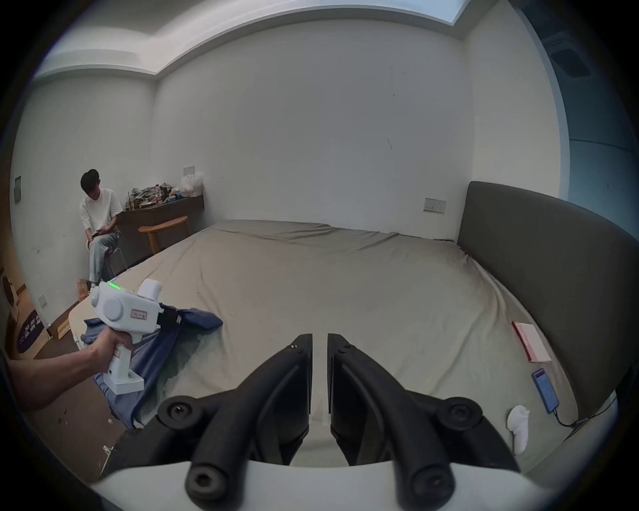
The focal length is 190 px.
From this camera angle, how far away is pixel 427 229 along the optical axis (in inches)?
50.22

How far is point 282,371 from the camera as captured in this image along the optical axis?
72 millimetres

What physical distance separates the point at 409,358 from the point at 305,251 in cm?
71.1

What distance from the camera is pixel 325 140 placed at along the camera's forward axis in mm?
1173

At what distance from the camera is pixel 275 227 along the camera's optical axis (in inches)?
52.35

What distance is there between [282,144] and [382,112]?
2.502ft

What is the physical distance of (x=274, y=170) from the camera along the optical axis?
4.358 ft

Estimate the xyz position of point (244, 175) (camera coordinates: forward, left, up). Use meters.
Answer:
(1.385, 0.613, 0.659)

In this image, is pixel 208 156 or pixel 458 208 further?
pixel 208 156

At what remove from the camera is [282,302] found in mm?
597

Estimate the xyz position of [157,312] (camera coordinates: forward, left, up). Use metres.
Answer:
(0.303, 0.355, -0.123)

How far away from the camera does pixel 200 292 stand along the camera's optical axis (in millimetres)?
600

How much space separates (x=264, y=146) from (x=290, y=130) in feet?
0.79

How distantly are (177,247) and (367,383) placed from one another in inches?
51.22

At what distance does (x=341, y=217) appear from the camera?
137.8 centimetres

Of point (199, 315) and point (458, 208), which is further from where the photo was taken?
point (458, 208)

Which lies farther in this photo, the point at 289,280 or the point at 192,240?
the point at 192,240

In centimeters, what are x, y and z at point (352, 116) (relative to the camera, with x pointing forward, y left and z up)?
(106.6, -22.5, 96.5)

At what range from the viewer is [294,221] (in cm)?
146.2

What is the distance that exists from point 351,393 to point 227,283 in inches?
27.75

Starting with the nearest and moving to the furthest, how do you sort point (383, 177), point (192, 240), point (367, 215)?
1. point (192, 240)
2. point (383, 177)
3. point (367, 215)

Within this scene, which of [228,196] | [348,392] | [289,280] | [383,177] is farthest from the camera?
[228,196]

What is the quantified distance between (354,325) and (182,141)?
216.1 centimetres
